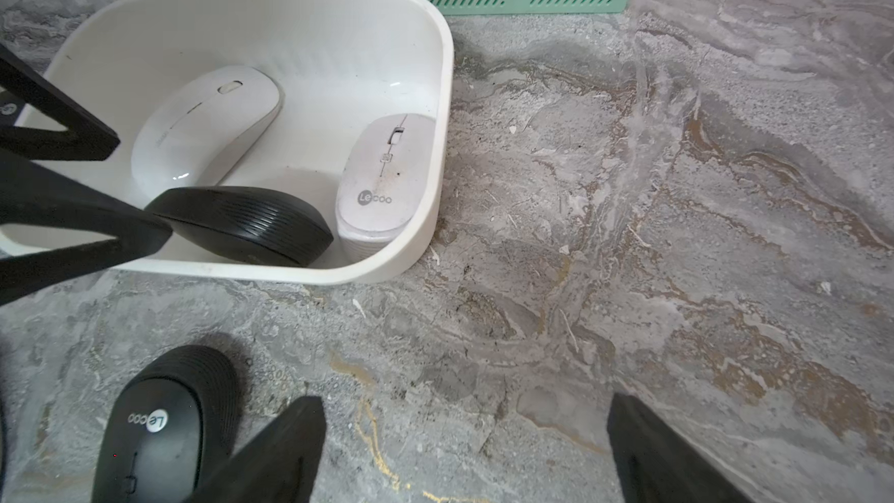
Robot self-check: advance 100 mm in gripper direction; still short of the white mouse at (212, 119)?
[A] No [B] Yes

[B]

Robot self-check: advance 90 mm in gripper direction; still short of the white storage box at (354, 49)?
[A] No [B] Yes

[B]

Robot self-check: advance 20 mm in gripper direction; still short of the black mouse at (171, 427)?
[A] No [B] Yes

[B]

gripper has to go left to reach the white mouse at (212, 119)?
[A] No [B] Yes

[B]

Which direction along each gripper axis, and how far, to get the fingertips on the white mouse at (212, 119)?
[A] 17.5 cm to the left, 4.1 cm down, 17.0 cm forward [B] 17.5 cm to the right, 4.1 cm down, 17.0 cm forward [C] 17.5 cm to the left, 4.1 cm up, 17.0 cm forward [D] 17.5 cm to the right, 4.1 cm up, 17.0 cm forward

[C]

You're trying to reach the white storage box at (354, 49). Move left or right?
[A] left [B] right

[A]

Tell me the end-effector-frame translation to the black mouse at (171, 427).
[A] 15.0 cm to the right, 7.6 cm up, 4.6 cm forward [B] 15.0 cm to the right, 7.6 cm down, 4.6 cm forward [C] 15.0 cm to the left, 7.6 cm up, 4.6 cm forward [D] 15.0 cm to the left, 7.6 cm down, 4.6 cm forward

[D]

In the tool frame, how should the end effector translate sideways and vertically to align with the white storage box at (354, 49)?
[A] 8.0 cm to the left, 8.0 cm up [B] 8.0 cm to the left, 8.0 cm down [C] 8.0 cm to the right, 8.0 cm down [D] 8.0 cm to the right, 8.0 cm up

[A]

